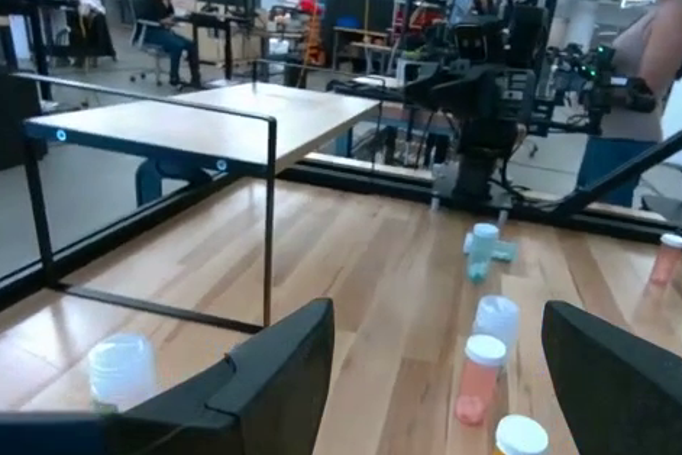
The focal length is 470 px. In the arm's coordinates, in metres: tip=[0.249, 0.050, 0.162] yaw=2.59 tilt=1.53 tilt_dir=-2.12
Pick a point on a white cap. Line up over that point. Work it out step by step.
White cap: at (520, 432)
Spot straight below the gripper: below the picture
Error right in the picture ≈ 0.067 m
Error up in the picture ≈ 0.096 m
Picture right, in the arm's axes = (cos(yaw), sin(yaw)) = (cos(2.59), sin(2.59)) = (-0.852, 0.524)
Picture up, in the arm's axes = (-sin(yaw), cos(yaw)) = (-0.524, -0.852)
Move = error right · picture right + error up · picture up = 0.067 · (-0.852, 0.524) + 0.096 · (-0.524, -0.852) = (-0.107, -0.047) m
Goal = tip + move = (0.249, 0.050) + (-0.107, -0.047) = (0.142, 0.003) m
Length of the move = √((-0.107)² + (-0.047)²) = 0.117 m
Lined up already (within 0.02 m)? 0.117 ≥ 0.02, so no
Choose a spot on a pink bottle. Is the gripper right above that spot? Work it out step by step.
Pink bottle: at (484, 351)
Spot straight below the gripper: below the picture
Error right in the picture ≈ 0.057 m
Error up in the picture ≈ 0.167 m
Picture right, in the arm's axes = (cos(yaw), sin(yaw)) = (cos(2.59), sin(2.59)) = (-0.852, 0.524)
Picture up, in the arm's axes = (-sin(yaw), cos(yaw)) = (-0.524, -0.852)
Move = error right · picture right + error up · picture up = 0.057 · (-0.852, 0.524) + 0.167 · (-0.524, -0.852) = (-0.136, -0.112) m
Goal = tip + move = (0.249, 0.050) + (-0.136, -0.112) = (0.113, -0.062) m
Length of the move = √((-0.136)² + (-0.112)²) = 0.176 m
Lined up (within 0.02 m)? 0.176 ≥ 0.02, so no
